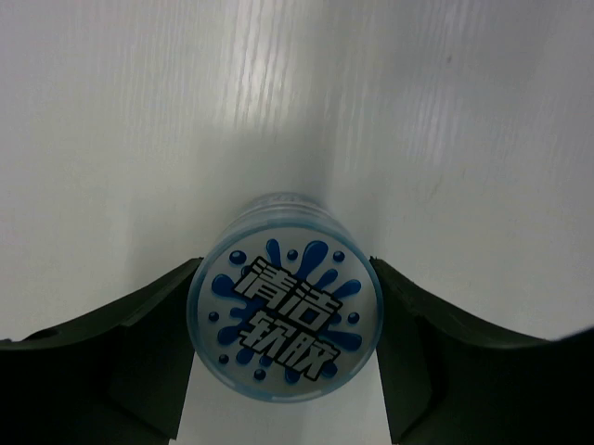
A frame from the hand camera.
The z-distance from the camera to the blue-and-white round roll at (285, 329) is 0.112 m.
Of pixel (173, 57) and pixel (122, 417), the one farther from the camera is pixel (173, 57).
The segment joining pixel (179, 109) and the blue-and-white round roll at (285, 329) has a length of 0.116 m.
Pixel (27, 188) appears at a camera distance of 0.171 m.
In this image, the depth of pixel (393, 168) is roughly 0.185 m.
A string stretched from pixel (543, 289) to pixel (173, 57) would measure 0.233 m.
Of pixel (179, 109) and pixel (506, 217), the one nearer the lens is pixel (179, 109).
